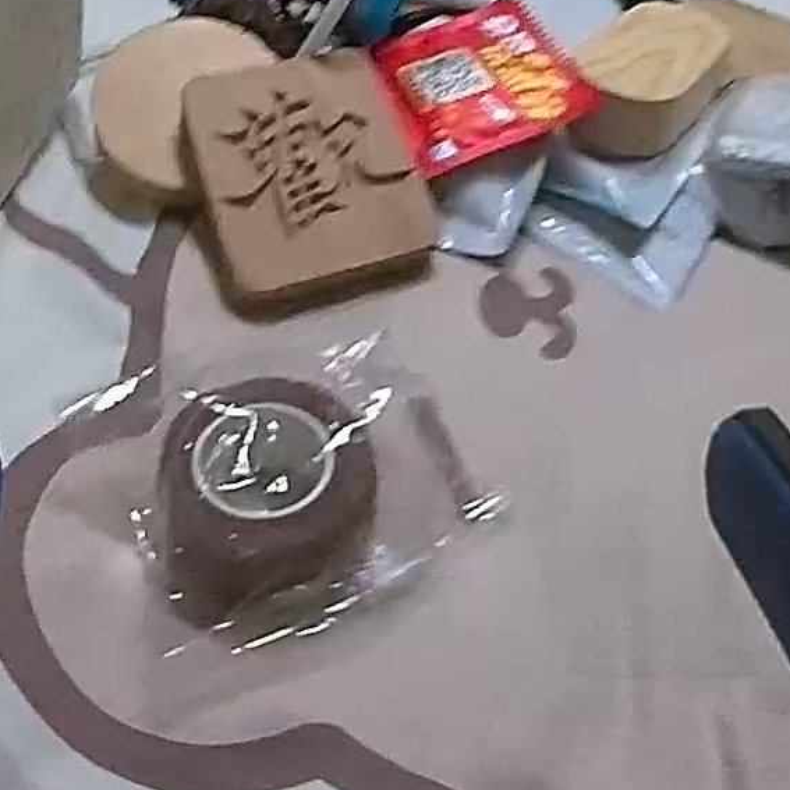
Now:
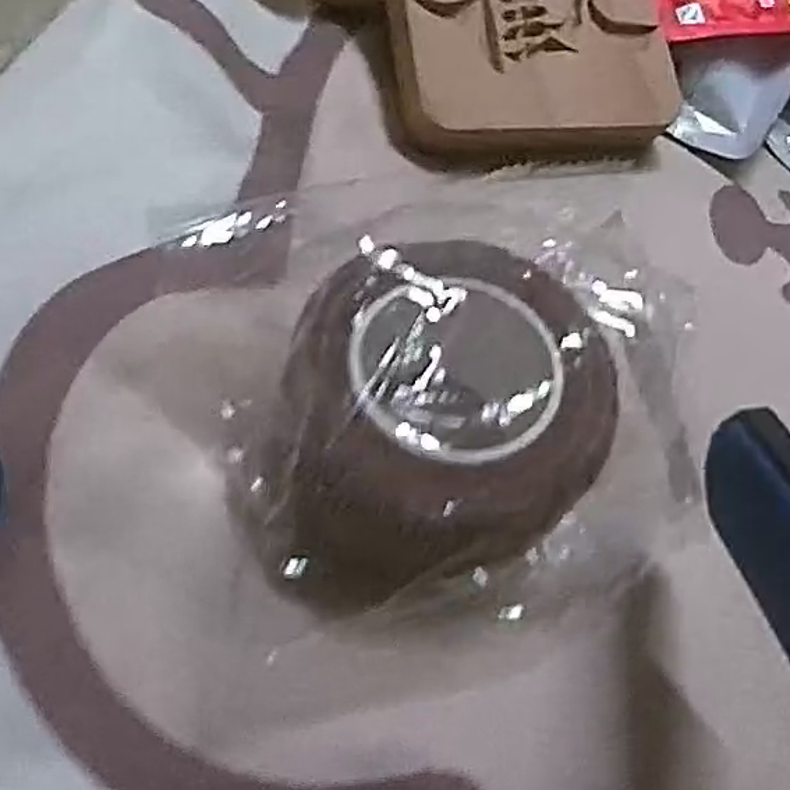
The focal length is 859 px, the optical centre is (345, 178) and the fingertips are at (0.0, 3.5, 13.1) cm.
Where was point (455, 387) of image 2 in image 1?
[259, 473]
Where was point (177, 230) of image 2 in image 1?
[79, 406]
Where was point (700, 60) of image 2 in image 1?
[458, 182]
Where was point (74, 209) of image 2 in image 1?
[9, 405]
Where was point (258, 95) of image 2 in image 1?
[124, 294]
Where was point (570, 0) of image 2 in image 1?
[339, 168]
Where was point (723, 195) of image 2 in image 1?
[491, 285]
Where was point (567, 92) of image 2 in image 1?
[346, 241]
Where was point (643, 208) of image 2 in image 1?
[416, 314]
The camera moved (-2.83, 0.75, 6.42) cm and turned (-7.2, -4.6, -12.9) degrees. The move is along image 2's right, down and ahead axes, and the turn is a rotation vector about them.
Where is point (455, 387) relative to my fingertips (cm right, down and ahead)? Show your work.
Match in image 1: (259, 473)
Lens distortion: small
With the camera's turn undone = (259, 473) rotated by (7.2, 4.6, 12.9) degrees = (280, 338)
Parallax in x = 280 - 455 = -175 px
Pixels from centre = 280 - 345 = -65 px
Depth = (focal length * move right - pixels from centre * move ahead) / parallax = (859 * (-2.83) - (-65) * 6.42) / (-175) = (-2430.97 - (-417.3)) / (-175) = -2013.67 / (-175) = 11.5 cm
Right of the camera = (x - centre x) * depth / focal length = (455 - 345) * 11.5 / 859 = 1.5 cm
Down from the camera = (y - centre y) * depth / focal length = (387 - 178) * 11.5 / 859 = 2.8 cm
Offset = (right, down, depth) - fingertips = (1.5, 2.8, 11.5) - (0.0, 3.5, 13.1) = (1.5, -0.7, -1.6) cm
If I closed now, would that point be between the fingertips? maybe
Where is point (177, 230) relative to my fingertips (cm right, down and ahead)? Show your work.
Match in image 1: (79, 406)
Lens distortion: too large to triangulate
Estimated depth ≈ 14.8 cm
Right of the camera = (x - centre x) * depth / focal length = (177 - 345) * 14.8 / 859 = -2.9 cm
Down from the camera = (y - centre y) * depth / focal length = (230 - 178) * 14.8 / 859 = 0.9 cm
Offset = (right, down, depth) - fingertips = (-2.9, 0.9, 14.8) - (0.0, 3.5, 13.1) = (-2.9, -2.6, 1.7) cm
If I closed now, would that point be between the fingertips? no
